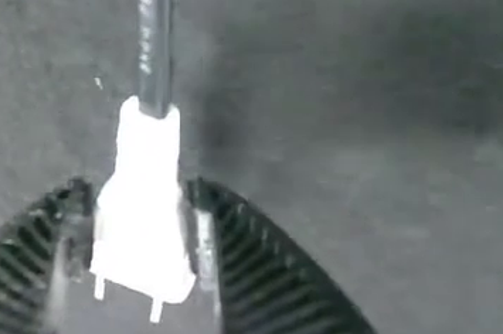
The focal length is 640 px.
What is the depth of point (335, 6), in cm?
12.0
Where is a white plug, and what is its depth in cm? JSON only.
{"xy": [140, 252], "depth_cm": 11.9}
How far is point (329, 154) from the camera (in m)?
0.143
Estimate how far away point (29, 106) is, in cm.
14.6
